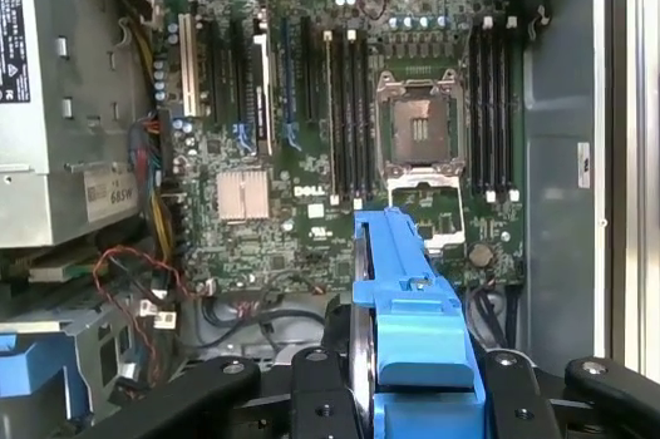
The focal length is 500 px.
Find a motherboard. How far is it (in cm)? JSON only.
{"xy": [341, 87], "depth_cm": 43.5}
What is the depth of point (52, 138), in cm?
30.2
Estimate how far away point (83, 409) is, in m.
0.368
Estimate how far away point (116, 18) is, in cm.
38.8
